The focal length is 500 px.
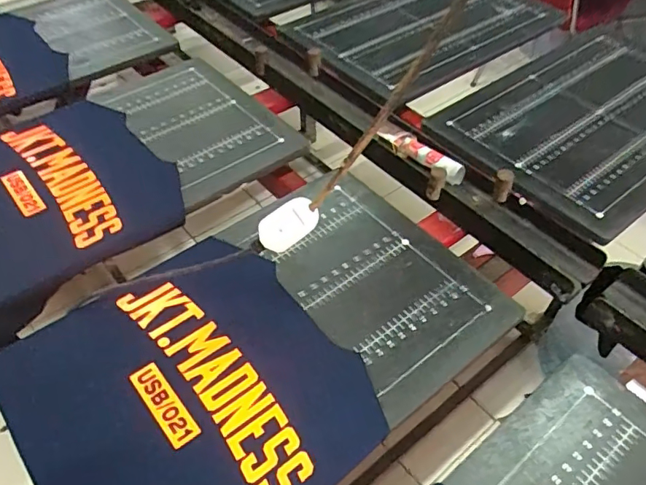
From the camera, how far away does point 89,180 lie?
0.901 m

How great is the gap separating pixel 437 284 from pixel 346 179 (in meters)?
0.249

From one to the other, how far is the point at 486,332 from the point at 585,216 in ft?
1.005

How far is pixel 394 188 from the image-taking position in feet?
2.857

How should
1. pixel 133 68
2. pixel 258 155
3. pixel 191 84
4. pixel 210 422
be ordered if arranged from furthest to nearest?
pixel 133 68, pixel 191 84, pixel 258 155, pixel 210 422

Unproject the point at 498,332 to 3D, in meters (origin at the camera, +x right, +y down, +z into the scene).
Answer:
(0.235, 0.121, 0.660)

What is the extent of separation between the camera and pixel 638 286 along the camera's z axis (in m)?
0.712

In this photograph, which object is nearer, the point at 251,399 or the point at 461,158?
the point at 251,399

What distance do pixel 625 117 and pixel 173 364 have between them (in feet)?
3.131

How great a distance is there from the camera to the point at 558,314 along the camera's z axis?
1.509m

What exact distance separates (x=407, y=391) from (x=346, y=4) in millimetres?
1095

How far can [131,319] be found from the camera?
2.275 ft

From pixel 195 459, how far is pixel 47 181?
0.611m

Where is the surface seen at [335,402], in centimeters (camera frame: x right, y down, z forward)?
(1.5, 19.8, 60.5)

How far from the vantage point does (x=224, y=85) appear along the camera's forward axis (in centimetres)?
115.1

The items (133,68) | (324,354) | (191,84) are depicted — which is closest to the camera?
(324,354)

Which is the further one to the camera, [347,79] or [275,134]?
[347,79]

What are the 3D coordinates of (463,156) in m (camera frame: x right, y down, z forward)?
(0.242, -0.146, 0.878)

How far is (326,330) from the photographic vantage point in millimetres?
679

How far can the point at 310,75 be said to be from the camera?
1.097m

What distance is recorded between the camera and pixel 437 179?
31.34 inches

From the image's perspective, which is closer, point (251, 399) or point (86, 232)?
point (251, 399)

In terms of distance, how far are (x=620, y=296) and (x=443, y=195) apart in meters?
0.301
